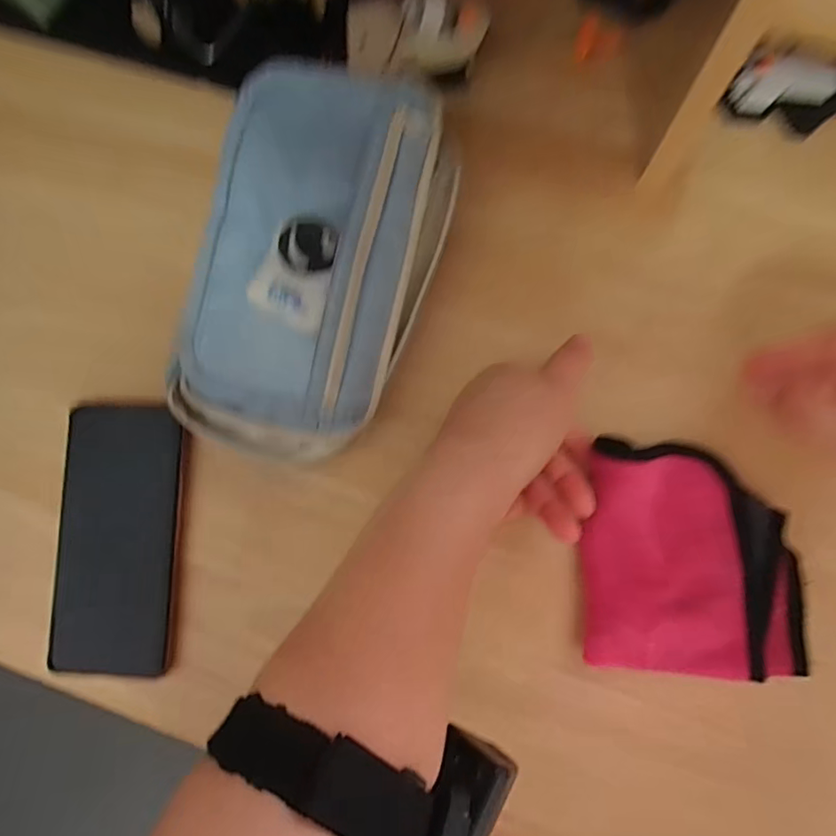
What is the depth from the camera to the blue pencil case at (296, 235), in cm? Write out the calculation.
Edges: (359, 73), (268, 455)
Physical size across the view ≈ 22.6 cm
Apparent size = √((359 − 268)² + (455 − 73)²) = 393 px
Focal length ≈ 530 px
Distance from the camera = focal length × physical size ÷ apparent size = 530 × 22.6 ÷ 393 = 30.5 cm
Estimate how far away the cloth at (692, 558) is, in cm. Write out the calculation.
Edges: (692, 444), (692, 675)
Physical size across the view ≈ 12.4 cm
Apparent size = 675 − 444 = 231 px
Distance from the camera = focal length × physical size ÷ apparent size = 530 × 12.4 ÷ 231 = 28.5 cm
